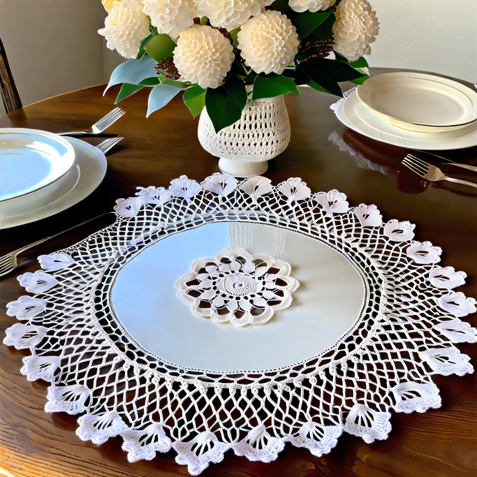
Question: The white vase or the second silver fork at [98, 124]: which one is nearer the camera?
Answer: white vase

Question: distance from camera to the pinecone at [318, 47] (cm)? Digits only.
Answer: 108.9

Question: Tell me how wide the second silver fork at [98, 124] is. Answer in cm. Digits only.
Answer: 2.3

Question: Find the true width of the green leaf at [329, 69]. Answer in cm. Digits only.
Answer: 4.1

